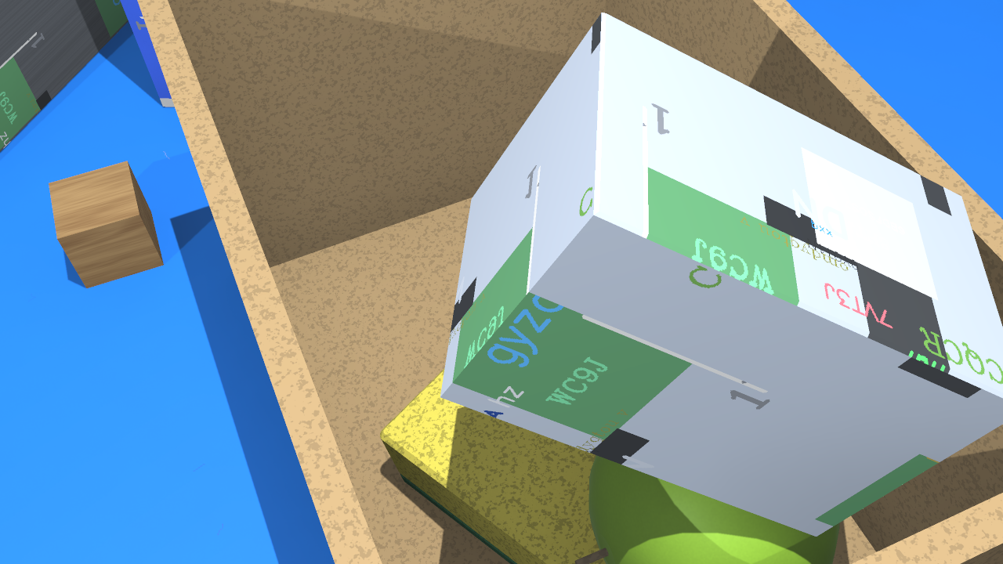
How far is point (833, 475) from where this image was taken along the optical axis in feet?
0.840

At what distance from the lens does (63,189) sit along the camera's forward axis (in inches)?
19.23

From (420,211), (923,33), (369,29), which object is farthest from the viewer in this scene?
(923,33)

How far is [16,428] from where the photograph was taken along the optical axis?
0.453 metres

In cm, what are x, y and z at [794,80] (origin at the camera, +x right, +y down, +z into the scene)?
(9.7, -6.7, 34.0)

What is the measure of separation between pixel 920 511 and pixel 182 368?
1.032 feet

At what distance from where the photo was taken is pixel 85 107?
579mm

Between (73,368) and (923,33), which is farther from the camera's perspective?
(923,33)

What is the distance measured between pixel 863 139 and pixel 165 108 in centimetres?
40.0

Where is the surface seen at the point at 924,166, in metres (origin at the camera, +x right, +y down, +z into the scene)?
(0.122, -0.033, 0.298)

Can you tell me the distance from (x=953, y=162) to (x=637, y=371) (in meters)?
0.367

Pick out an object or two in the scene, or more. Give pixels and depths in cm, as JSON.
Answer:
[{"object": "block", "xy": [105, 224], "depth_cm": 47.4}]

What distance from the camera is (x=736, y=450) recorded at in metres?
0.252

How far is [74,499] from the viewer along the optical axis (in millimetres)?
431

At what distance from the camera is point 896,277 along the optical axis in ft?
0.772

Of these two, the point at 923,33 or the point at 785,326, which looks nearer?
the point at 785,326

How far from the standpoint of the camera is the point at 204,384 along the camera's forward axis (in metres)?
0.464

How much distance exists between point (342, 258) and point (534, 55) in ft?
0.441
